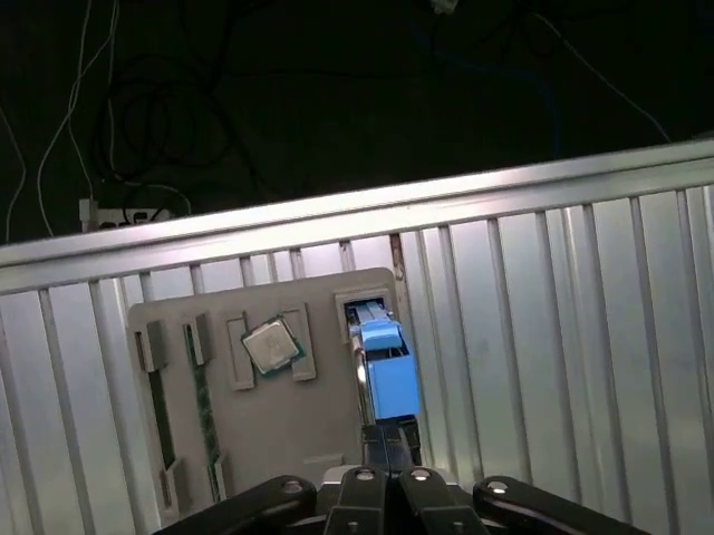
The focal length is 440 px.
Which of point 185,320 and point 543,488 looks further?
point 543,488

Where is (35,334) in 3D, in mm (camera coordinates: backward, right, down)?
(-343, -253, 48)

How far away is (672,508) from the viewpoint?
1.209ft

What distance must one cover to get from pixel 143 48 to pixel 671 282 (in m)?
1.27

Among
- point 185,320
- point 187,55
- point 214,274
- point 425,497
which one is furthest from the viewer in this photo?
point 187,55

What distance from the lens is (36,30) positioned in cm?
113.1

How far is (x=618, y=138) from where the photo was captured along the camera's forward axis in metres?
1.20

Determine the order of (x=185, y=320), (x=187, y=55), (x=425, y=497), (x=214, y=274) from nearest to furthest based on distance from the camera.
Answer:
(x=425, y=497), (x=185, y=320), (x=214, y=274), (x=187, y=55)

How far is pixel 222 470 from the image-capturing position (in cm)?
32.4

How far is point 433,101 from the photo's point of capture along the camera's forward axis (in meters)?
1.17

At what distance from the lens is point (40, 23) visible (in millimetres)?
1129

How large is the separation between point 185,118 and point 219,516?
1.22 metres

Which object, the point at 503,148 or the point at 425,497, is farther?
the point at 503,148

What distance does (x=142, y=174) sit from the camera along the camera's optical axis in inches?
45.24

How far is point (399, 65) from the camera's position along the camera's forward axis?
1.16 meters

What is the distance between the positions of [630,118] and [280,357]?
1285 millimetres

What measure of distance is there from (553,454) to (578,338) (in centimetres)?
9.9

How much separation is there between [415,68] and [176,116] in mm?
640

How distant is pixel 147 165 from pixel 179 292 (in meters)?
0.95

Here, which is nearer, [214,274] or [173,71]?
[214,274]

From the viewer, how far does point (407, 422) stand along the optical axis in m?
0.20

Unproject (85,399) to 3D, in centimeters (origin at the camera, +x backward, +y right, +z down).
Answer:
(-34.6, -21.6, 10.0)

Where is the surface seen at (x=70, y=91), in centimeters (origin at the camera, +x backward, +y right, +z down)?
(-113.8, -74.7, -47.5)
